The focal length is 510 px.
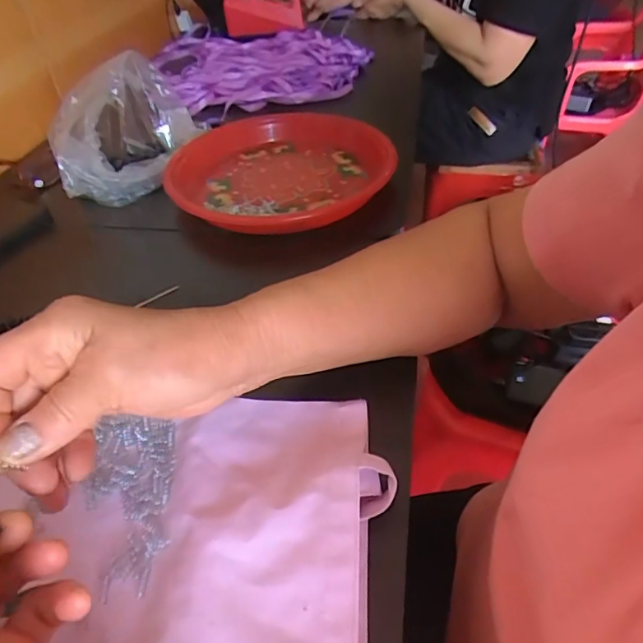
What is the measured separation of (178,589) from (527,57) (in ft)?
3.360

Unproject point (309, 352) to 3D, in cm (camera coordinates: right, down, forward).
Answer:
(-0.7, 1.8, 29.1)

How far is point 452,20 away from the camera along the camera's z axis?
0.941 m

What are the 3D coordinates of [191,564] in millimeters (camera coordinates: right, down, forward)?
(-63, 118, 247)

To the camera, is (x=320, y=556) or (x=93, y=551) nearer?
(x=320, y=556)

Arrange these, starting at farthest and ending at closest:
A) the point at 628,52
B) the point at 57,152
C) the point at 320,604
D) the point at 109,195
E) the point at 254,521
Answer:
the point at 628,52 > the point at 109,195 > the point at 57,152 > the point at 254,521 > the point at 320,604

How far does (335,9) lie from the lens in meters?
1.017

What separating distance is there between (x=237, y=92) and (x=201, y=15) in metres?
0.348

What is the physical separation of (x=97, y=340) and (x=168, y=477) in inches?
4.28

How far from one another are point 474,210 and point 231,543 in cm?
27.1

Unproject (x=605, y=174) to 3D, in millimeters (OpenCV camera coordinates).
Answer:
(148, -76, 264)

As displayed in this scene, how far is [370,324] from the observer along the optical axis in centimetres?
30.1

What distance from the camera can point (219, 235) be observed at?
0.499 meters

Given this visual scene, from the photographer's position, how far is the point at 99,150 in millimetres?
516

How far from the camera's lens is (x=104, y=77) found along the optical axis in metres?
0.518

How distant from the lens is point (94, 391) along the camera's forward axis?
22.4 cm

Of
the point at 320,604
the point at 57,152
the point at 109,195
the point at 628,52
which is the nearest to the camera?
the point at 320,604

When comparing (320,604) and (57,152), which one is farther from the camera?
(57,152)

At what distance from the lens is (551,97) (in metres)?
1.040

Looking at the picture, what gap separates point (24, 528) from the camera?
216mm

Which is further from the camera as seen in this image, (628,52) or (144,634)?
(628,52)

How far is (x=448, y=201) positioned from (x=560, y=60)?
0.355m

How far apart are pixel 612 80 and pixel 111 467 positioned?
1.989 metres
